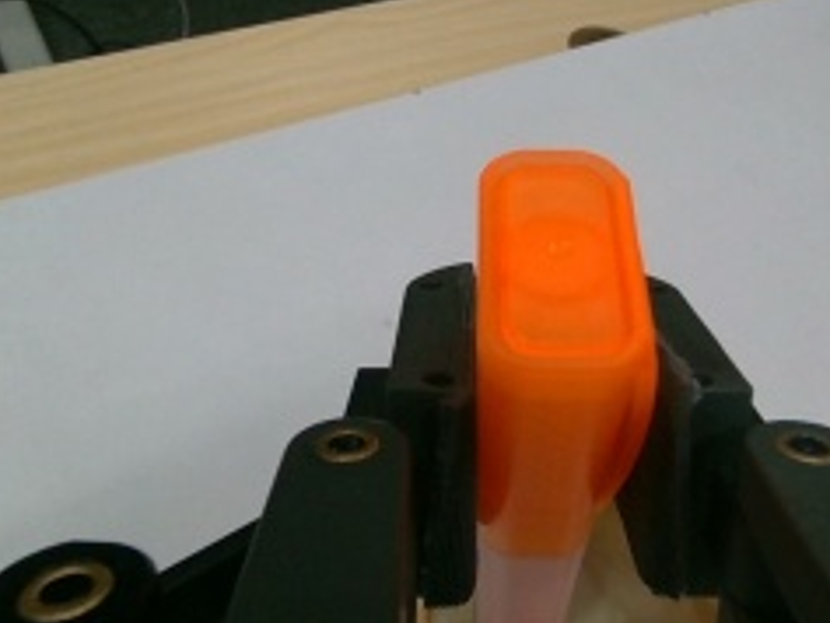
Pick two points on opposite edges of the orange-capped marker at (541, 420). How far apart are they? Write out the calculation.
Physical size ≈ 2.0 cm
Edges: (478, 420), (649, 420)
Size in pixels = 649 - 478 = 171 px
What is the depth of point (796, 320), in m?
0.315
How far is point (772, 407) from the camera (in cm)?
28.6
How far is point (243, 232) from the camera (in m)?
0.288
